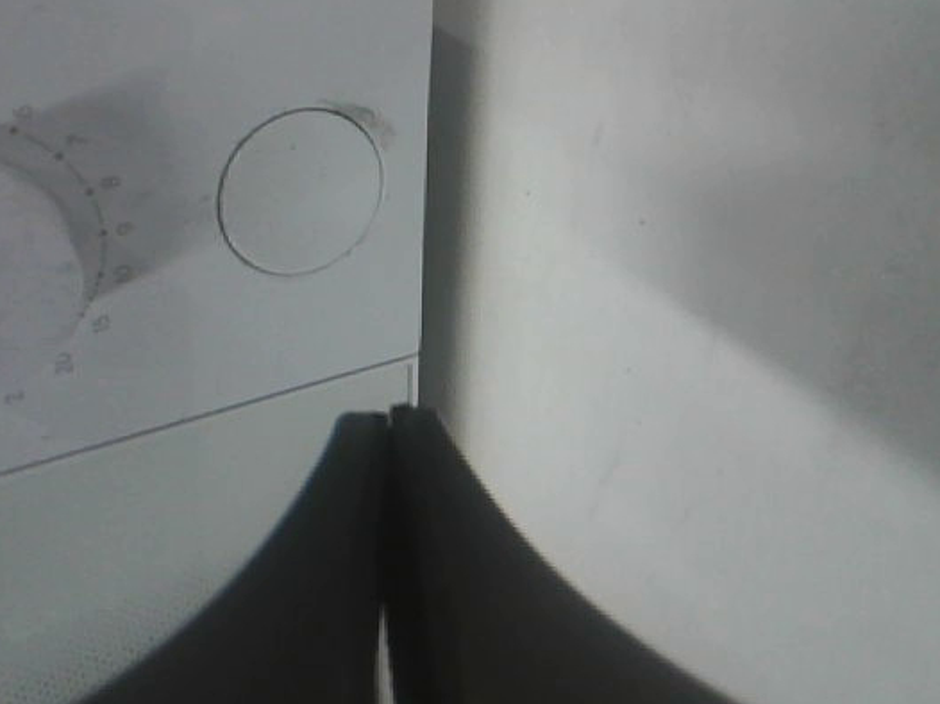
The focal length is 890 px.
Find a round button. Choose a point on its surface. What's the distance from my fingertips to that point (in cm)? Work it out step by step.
Where the fingertips would meet: at (385, 475), depth ≈ 12.0 cm
Round button: at (301, 190), depth ≈ 18.4 cm
Forward = object depth - fingertip depth = 18.4 - 12.0 = 6.4 cm
Right of the fingertips ≈ -1.7 cm
Down from the fingertips ≈ -4.2 cm
Total distance = √(forward² + right² + down²) = √(6.4² + (-1.7)² + (-4.2)²) = 7.8 cm
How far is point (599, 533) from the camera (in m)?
0.186
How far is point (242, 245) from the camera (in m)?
0.183
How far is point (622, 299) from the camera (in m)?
0.167
